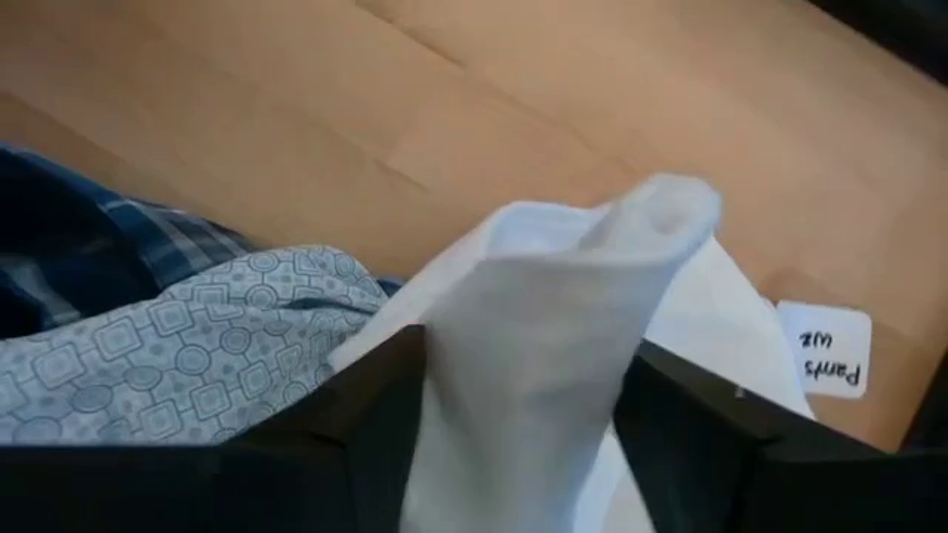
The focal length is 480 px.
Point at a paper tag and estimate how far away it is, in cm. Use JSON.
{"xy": [827, 332], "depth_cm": 18.6}
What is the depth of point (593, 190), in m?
0.180
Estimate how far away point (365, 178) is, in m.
0.174
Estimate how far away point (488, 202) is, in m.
0.178
